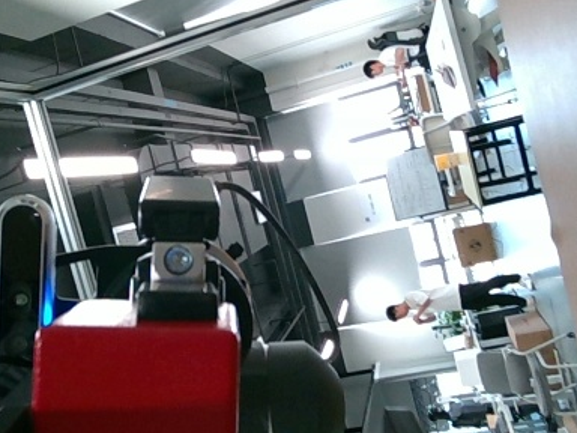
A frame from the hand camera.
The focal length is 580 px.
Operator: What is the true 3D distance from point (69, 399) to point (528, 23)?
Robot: 44.4 inches
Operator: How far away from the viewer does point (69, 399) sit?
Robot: 5.6 inches
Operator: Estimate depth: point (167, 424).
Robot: 5.5 inches
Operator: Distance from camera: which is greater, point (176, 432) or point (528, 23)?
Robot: Point (528, 23)
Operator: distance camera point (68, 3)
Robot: 132.9 inches
